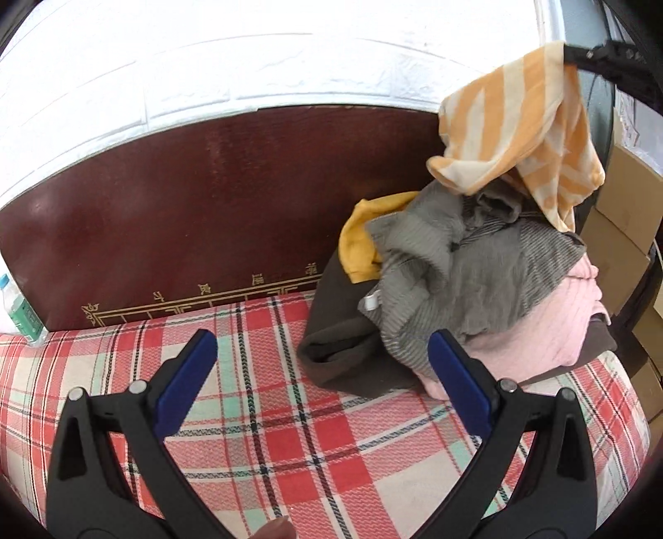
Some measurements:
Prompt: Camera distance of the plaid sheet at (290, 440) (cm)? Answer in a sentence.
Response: In this image, the depth of the plaid sheet at (290, 440) is roughly 20.1 cm.

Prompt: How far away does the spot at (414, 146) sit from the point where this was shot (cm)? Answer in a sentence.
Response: From the viewpoint of this photo, the spot at (414, 146) is 26.9 cm away.

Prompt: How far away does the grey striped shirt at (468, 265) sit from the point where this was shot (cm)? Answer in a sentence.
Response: The camera sees the grey striped shirt at (468, 265) at a depth of 22.4 cm.

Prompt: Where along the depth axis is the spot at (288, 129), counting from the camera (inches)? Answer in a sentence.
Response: The spot at (288, 129) is at a depth of 8.8 in.

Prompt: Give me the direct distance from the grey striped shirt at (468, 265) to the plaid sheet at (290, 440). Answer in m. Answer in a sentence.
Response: Going straight from the grey striped shirt at (468, 265) to the plaid sheet at (290, 440) covers 0.242 m.

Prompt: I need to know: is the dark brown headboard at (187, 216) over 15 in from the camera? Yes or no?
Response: no

